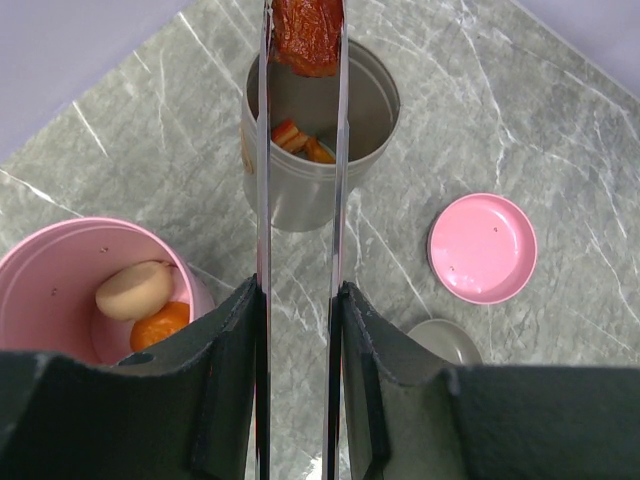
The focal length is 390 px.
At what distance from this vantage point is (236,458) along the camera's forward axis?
10.1 centimetres

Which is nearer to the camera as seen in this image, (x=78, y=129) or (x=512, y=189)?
(x=78, y=129)

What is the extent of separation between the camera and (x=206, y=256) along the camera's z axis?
371 millimetres

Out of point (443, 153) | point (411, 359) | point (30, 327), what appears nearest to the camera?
point (411, 359)

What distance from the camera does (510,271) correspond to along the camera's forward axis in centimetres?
41.4

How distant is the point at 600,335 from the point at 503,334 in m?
0.12

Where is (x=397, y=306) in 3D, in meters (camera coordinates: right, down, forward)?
(0.079, 0.064, 0.395)

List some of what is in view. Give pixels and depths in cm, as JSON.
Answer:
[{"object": "grey can", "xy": [300, 205], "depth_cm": 31.5}, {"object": "pink cup", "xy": [60, 250], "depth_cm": 23.8}, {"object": "tan ball", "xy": [133, 290], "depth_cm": 29.9}]

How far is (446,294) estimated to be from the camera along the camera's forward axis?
1.338ft

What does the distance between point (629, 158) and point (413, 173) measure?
0.30 metres

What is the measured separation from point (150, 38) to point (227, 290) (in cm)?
28.1

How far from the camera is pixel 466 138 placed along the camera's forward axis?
0.46 m

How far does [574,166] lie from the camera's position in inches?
18.80

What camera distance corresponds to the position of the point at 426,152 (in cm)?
44.2

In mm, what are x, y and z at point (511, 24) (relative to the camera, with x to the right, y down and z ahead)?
(255, -289, 513)

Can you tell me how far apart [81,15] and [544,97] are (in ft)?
1.70

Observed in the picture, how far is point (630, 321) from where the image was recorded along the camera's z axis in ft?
1.45

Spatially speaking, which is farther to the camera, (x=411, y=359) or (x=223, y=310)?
(x=223, y=310)
